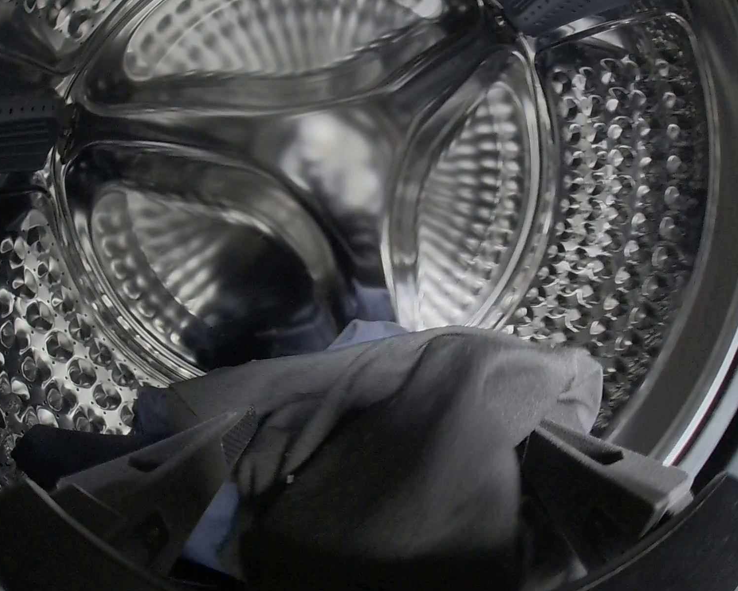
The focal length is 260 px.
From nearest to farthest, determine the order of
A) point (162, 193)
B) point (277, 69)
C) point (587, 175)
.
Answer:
1. point (277, 69)
2. point (162, 193)
3. point (587, 175)

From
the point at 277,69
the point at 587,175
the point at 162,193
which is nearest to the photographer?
the point at 277,69

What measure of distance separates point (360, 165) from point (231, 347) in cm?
22.0

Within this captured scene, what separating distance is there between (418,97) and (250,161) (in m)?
0.14

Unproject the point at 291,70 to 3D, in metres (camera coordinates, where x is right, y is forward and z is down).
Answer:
(-0.055, 0.136, -0.158)

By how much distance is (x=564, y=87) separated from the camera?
0.569 ft

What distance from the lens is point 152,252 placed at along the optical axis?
179 mm

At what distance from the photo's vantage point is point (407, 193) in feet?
0.62

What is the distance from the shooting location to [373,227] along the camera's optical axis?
0.19 m

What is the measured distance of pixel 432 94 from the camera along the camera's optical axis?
0.541 ft

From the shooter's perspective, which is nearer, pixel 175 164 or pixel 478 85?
pixel 175 164

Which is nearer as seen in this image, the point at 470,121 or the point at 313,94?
the point at 313,94

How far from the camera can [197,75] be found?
0.12 m

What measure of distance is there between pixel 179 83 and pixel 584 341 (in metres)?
0.46

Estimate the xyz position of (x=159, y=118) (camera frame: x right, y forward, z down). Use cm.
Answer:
(-15.9, 13.1, -13.1)

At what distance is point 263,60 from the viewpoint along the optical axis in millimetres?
130

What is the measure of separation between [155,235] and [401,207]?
0.694 ft

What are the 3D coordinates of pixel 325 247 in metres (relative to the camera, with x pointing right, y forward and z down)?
(-0.034, 0.194, -0.037)

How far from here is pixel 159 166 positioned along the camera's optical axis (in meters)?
0.15

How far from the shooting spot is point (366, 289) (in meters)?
0.21

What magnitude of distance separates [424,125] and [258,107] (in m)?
0.13

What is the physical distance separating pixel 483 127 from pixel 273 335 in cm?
30.5

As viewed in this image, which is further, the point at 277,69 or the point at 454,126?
the point at 454,126
